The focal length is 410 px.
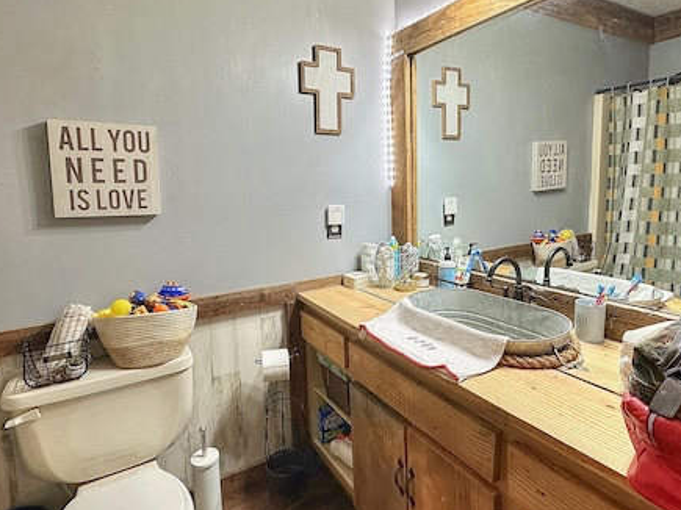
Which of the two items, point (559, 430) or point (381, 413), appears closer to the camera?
point (559, 430)

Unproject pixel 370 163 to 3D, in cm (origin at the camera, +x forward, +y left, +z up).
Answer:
(187, -14, 43)

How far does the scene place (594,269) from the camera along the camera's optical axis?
1.28 metres

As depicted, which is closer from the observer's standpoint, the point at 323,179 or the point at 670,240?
the point at 670,240

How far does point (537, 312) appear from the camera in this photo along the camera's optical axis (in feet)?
4.15

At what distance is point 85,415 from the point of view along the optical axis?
131 centimetres

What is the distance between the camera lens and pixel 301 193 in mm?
1739

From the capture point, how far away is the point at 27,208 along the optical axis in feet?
4.30

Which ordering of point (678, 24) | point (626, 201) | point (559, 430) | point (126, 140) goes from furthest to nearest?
point (126, 140) → point (626, 201) → point (678, 24) → point (559, 430)

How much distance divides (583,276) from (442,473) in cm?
75

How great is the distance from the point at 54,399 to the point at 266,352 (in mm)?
702

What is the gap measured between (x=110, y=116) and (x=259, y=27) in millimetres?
647

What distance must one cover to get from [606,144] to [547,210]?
0.30m

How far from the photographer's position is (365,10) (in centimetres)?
176

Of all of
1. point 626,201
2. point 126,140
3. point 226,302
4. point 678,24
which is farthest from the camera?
point 226,302

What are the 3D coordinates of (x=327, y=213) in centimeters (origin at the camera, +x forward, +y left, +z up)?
(180, 5, 19)

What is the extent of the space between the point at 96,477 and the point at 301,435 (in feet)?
2.72

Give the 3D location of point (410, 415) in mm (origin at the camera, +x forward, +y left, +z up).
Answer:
(1163, -199, -440)

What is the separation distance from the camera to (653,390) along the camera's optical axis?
58cm

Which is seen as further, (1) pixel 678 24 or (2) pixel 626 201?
(2) pixel 626 201

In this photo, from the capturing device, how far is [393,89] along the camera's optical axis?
1837 millimetres

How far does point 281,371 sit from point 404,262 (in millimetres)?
677

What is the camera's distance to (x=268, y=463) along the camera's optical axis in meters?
1.81
